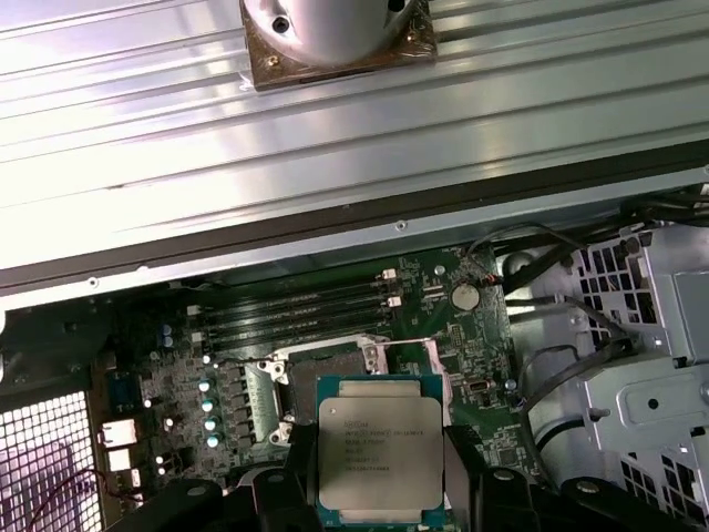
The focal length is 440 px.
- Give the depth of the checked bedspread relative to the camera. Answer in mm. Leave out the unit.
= Not in view
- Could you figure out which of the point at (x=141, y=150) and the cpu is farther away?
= point at (x=141, y=150)
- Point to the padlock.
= No padlock in view
